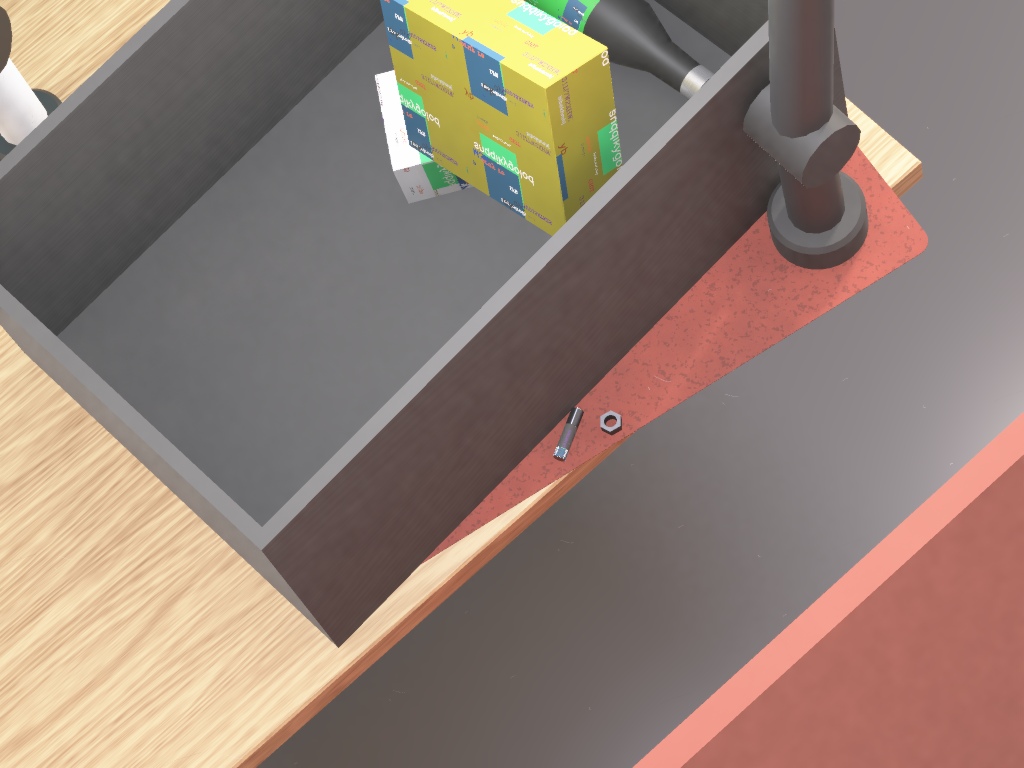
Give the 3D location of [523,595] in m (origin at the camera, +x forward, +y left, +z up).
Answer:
(3.016, -0.013, -0.245)

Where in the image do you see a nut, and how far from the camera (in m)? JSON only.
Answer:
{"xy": [609, 417], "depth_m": 2.077}

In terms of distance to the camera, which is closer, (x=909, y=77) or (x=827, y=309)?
(x=827, y=309)

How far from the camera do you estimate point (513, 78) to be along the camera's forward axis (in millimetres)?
1933

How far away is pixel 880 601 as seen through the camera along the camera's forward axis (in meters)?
1.598

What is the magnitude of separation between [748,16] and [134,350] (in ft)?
1.910

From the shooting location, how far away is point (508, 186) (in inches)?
80.01

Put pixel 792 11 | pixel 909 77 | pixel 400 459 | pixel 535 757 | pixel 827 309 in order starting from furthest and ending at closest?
pixel 909 77, pixel 535 757, pixel 827 309, pixel 400 459, pixel 792 11

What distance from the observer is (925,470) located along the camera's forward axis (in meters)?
2.984

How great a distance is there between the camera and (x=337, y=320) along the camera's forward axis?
2.163m

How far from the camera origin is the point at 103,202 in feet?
7.020

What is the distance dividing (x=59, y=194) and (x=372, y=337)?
0.918 feet

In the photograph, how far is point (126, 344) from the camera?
2.192 metres

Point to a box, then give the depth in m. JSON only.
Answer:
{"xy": [506, 101], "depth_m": 1.960}

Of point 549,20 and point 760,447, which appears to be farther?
point 760,447

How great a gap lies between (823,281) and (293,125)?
48.8cm

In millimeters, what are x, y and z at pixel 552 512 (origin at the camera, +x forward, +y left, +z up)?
(3052, -48, -151)

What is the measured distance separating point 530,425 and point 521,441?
0.62 inches

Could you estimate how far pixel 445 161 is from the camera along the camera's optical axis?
6.866ft
